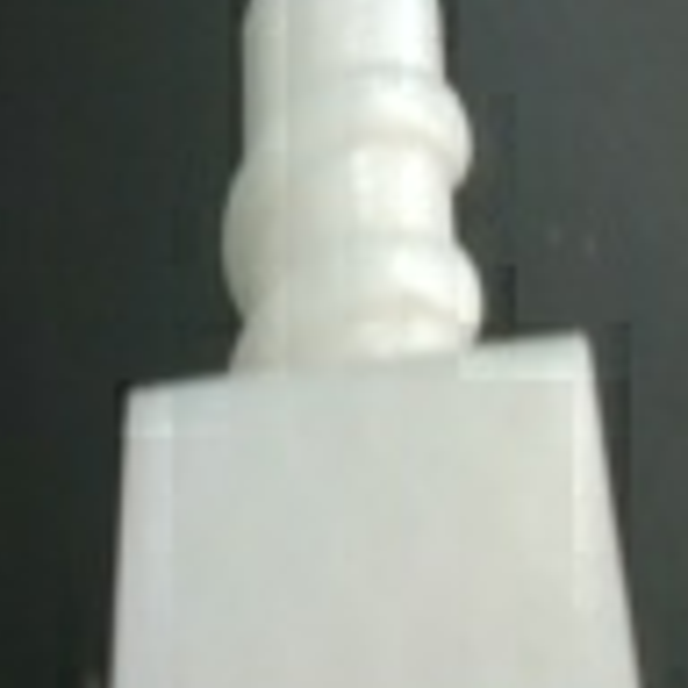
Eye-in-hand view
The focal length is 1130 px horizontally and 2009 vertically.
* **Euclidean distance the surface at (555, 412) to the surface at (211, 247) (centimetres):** 11
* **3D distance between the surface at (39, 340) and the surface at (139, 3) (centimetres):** 4
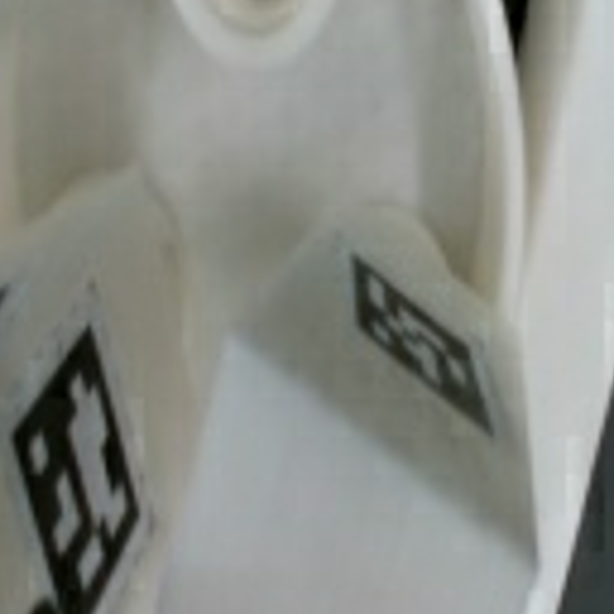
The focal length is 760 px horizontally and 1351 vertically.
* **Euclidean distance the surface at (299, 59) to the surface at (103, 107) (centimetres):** 4
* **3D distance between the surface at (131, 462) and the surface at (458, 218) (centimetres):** 7
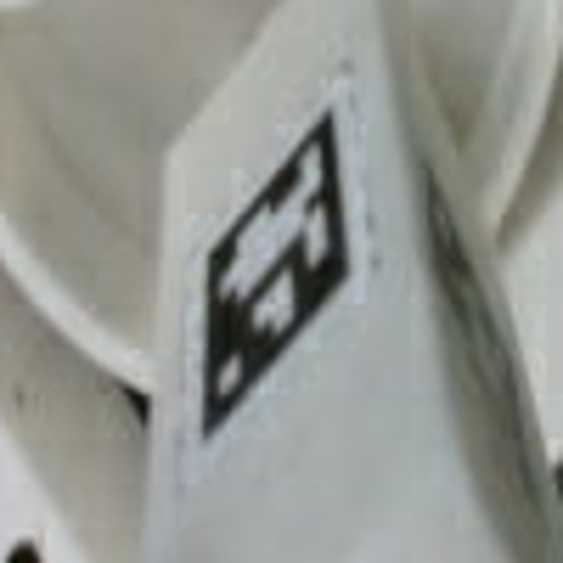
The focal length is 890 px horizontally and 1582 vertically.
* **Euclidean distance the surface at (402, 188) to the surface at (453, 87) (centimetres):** 6
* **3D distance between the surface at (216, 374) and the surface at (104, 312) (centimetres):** 6
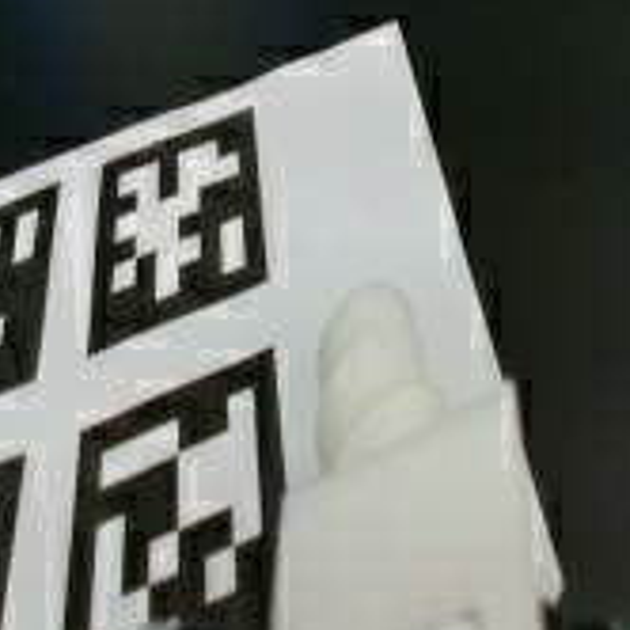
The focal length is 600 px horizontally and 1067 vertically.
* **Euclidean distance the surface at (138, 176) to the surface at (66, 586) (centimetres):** 8
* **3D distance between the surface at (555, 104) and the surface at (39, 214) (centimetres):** 15
